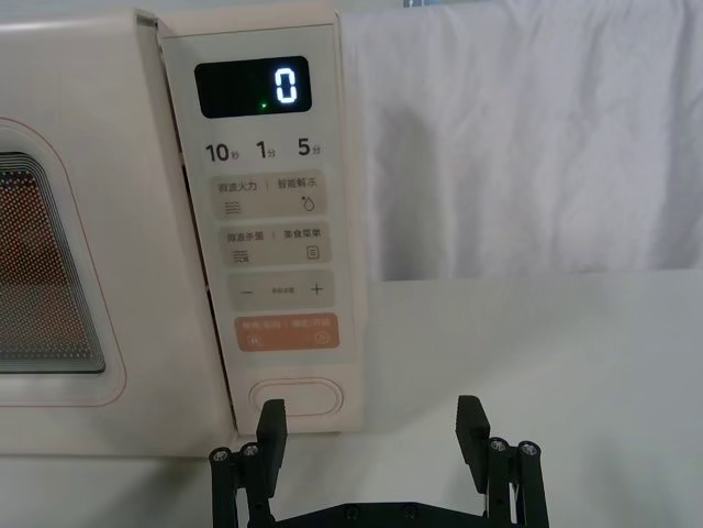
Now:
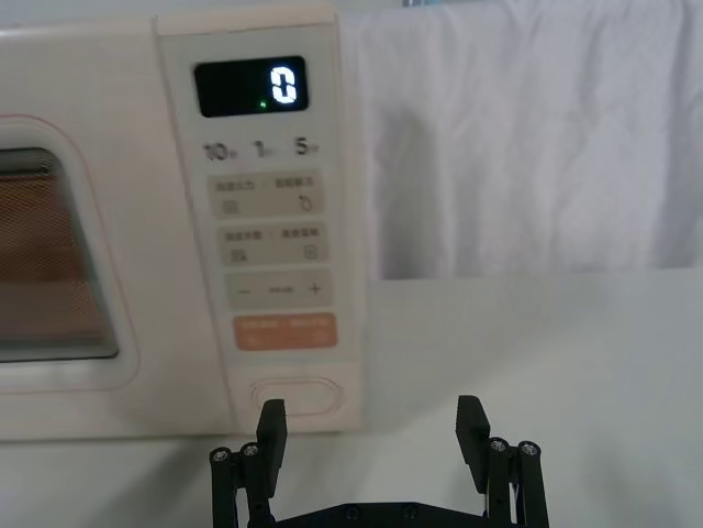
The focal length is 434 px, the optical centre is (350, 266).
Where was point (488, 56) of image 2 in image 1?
[488, 57]
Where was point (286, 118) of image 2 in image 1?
[288, 119]
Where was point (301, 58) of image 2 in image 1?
[304, 59]
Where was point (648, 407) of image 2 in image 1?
[649, 407]
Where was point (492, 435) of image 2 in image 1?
[492, 435]
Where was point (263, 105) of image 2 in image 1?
[264, 105]
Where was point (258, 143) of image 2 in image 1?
[261, 144]
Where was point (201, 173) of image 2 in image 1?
[203, 173]
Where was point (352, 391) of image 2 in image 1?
[353, 391]
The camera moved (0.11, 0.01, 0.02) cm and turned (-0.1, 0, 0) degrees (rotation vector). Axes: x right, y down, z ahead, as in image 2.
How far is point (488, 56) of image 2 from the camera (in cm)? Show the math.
Match in image 1: (488, 57)
Lens distortion: small
With the camera's turn undone = (488, 57) rotated by (0.1, 0, 0) degrees = (488, 56)
Shift in x = 488 − 488 = 0 px, too small to triangulate
Depth ≈ 50.5 cm
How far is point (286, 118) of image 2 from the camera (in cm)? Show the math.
Match in image 1: (288, 119)
Lens distortion: small
With the camera's turn undone = (288, 119) rotated by (0.1, 0, 0) degrees = (288, 118)
Shift in x = 288 − 286 = 2 px, too small to triangulate
Depth ≈ 20.5 cm
